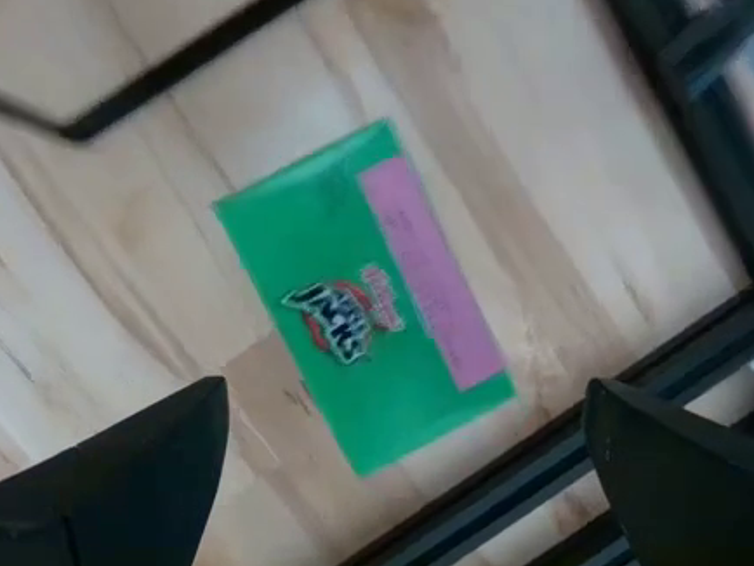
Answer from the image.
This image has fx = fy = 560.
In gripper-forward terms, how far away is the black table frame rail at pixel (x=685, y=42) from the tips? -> 15.0 cm
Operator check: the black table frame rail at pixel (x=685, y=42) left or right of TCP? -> Right
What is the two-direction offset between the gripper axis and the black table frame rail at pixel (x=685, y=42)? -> Right: 12.1 cm, up: 7.7 cm
